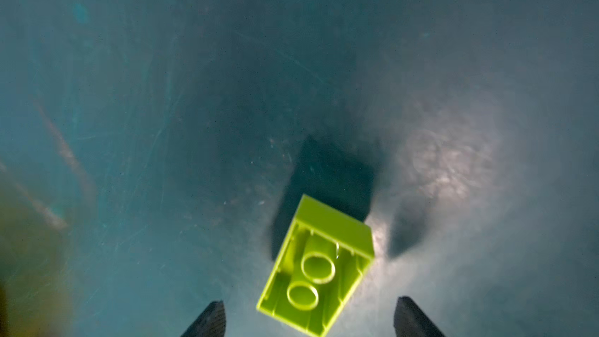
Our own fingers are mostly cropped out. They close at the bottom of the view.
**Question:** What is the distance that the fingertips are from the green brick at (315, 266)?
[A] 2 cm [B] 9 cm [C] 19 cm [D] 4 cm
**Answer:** A

